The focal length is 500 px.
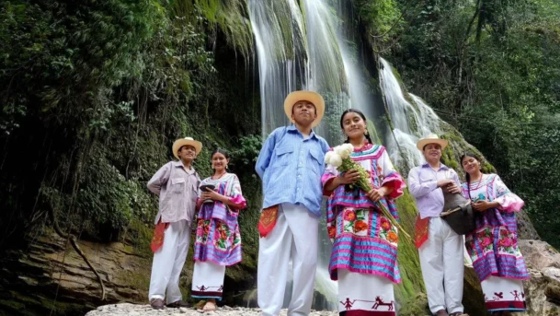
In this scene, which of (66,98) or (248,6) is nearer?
(66,98)

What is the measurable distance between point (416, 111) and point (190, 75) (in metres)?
8.00

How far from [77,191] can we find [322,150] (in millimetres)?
3723

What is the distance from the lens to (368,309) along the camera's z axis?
10.1 ft

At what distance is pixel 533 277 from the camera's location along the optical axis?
5.80 meters

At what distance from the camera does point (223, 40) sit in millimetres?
8160

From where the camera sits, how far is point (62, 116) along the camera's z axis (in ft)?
16.5

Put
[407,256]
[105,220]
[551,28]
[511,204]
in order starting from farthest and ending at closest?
[551,28] > [407,256] > [105,220] > [511,204]

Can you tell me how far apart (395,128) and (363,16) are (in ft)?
12.2

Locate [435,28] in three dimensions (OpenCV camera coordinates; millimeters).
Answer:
(5663, -4724, 18097)

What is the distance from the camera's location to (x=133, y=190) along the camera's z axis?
6797 millimetres

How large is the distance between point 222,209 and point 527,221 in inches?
433

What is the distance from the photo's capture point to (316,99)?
143 inches

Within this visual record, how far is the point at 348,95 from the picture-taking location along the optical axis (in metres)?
11.8

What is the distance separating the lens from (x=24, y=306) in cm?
569

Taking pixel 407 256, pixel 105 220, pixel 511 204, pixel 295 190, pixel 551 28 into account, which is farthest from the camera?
pixel 551 28

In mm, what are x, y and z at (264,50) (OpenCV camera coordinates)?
(-274, -1897, 8813)

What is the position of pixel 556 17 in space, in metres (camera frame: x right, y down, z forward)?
(9.83, -4.97, 17.57)

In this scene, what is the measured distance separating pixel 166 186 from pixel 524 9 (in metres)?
16.3

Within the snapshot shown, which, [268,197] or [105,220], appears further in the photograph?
[105,220]

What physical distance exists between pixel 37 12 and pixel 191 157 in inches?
81.8

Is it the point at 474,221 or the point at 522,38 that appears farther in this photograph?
the point at 522,38

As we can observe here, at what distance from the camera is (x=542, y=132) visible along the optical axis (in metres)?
16.3
